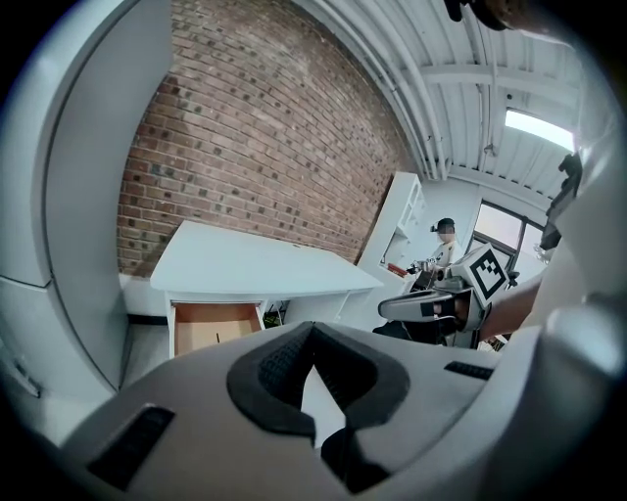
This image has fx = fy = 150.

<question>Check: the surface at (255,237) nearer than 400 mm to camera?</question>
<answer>Nope</answer>
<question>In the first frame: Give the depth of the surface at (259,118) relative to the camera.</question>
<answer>~663 mm</answer>
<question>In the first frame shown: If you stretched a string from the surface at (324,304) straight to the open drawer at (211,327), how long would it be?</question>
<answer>~694 mm</answer>
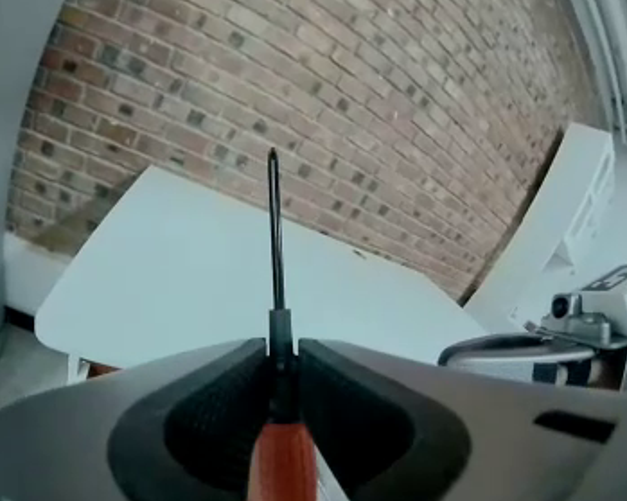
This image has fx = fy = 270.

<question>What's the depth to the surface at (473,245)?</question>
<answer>~1410 mm</answer>
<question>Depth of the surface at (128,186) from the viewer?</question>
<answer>~646 mm</answer>
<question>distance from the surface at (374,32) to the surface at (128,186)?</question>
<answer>~872 mm</answer>
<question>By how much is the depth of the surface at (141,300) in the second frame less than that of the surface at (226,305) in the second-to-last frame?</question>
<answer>165 mm</answer>
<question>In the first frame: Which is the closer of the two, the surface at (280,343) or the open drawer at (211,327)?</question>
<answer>The surface at (280,343)</answer>
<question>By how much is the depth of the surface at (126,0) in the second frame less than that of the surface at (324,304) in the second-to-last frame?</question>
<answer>570 mm</answer>
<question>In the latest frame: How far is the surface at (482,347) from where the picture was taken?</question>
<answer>~177 mm</answer>
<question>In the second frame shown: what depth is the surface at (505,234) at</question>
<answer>~1506 mm</answer>
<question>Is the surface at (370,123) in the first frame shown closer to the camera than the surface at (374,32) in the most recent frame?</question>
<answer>Nope</answer>
